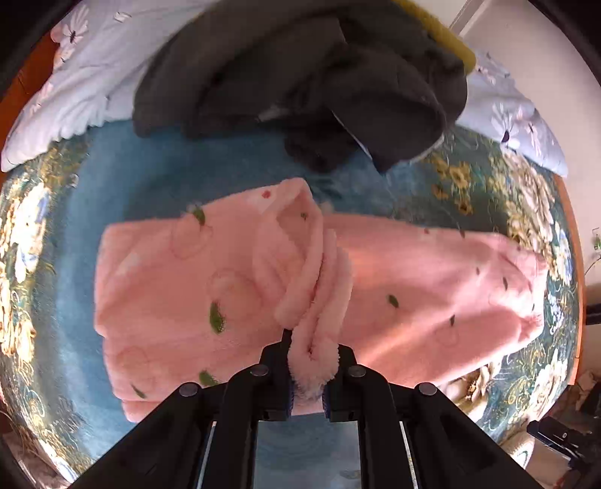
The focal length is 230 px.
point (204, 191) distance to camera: 23.8 centimetres
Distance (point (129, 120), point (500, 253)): 58.0 centimetres
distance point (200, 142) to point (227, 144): 3.7 centimetres
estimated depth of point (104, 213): 20.5 centimetres
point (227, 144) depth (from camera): 25.8 centimetres
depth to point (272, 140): 27.0 centimetres
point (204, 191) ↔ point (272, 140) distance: 11.0 centimetres
